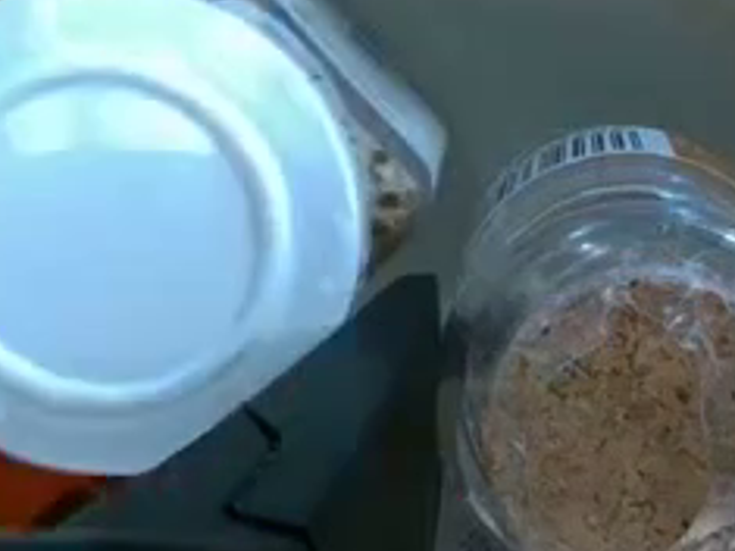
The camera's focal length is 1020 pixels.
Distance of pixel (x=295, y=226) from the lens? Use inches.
3.7 inches

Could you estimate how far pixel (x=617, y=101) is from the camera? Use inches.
7.4 inches

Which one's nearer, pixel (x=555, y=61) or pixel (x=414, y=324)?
Pixel (x=414, y=324)

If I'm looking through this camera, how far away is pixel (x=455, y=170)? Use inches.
7.7 inches

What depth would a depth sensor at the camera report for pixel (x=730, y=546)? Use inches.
3.4 inches

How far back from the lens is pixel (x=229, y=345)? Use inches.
3.8 inches

